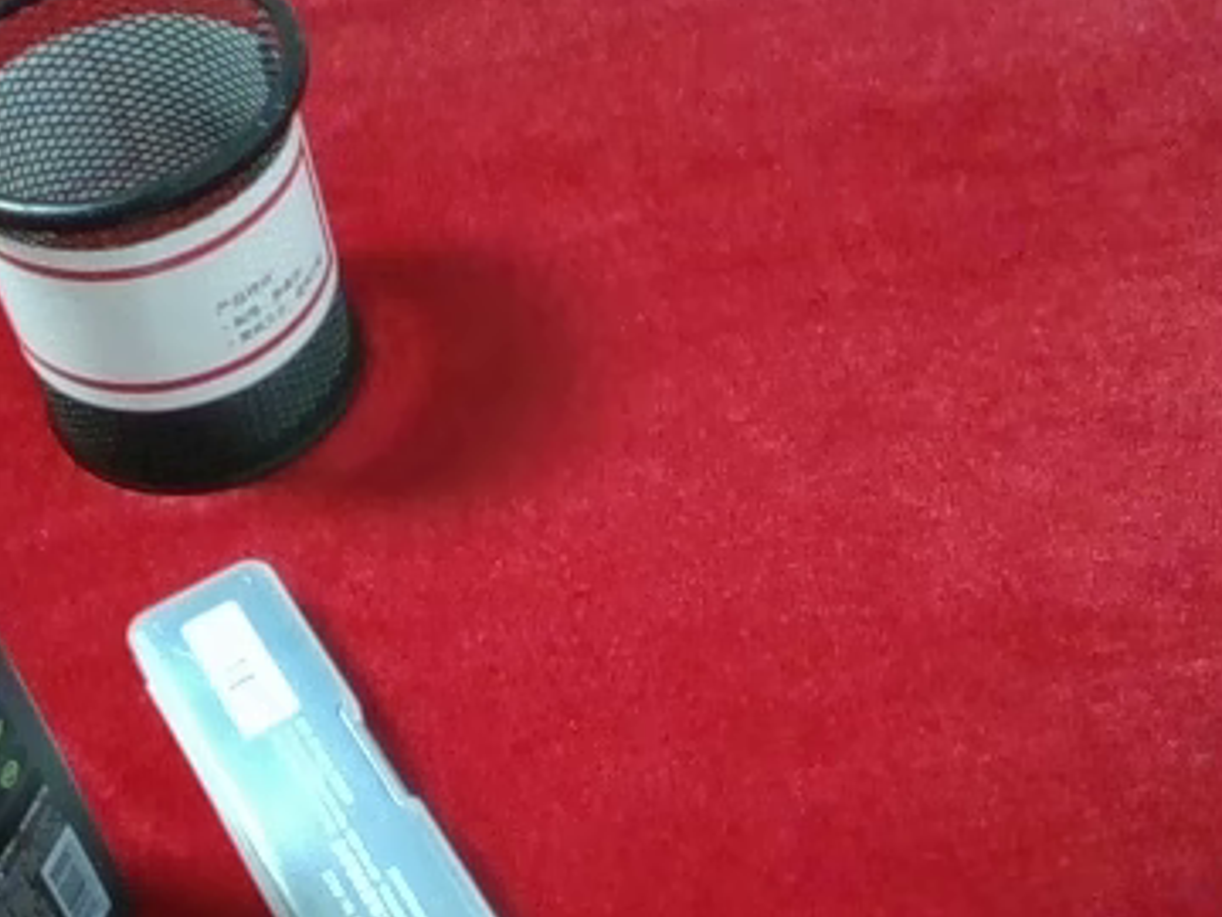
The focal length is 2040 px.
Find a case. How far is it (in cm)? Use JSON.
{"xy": [327, 823], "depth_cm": 40.8}
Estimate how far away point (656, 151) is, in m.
0.556
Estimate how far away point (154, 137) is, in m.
0.456
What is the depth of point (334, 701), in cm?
42.7
